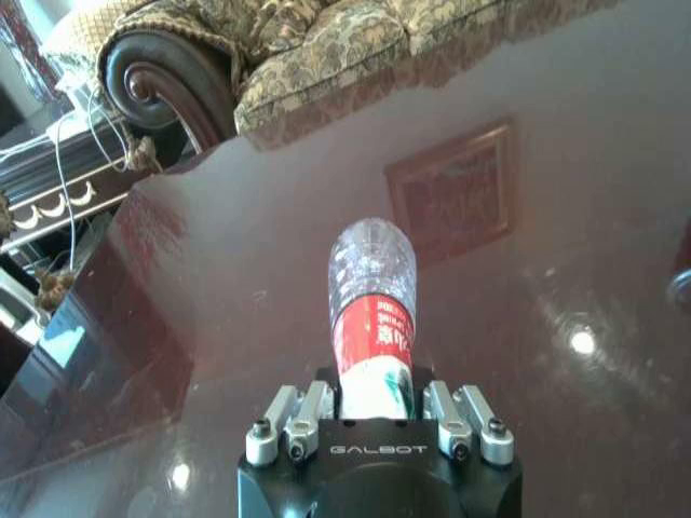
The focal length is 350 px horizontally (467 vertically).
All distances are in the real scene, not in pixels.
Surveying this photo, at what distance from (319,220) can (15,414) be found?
37.8 centimetres

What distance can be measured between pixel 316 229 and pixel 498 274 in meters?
0.212

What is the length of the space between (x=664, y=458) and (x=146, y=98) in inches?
48.74

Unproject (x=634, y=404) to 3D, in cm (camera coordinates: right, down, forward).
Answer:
(17.0, 6.3, 20.8)

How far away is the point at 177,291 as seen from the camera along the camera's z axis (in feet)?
1.427

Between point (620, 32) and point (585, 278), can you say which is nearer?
point (585, 278)

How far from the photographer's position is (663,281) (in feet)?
0.805

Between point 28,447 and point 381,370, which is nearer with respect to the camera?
point 381,370

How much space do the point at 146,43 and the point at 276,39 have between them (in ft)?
1.244

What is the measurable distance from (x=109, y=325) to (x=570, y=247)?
508 millimetres

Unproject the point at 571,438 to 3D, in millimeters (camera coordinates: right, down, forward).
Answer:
(132, 78, 208)

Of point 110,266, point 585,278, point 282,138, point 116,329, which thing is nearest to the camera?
point 585,278

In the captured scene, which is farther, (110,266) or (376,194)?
(110,266)

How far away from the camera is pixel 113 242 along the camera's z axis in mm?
576

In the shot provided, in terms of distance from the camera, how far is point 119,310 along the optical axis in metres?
0.451

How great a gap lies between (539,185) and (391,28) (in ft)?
2.682

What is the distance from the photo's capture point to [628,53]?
1.432ft

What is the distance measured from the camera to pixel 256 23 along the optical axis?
1.147 metres

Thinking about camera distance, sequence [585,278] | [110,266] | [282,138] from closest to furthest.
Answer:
[585,278] → [110,266] → [282,138]

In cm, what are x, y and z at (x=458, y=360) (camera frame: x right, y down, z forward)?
(8.0, 5.4, 25.9)

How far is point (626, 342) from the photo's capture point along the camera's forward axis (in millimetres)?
230

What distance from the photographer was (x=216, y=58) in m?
1.074

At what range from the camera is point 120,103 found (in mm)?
1054
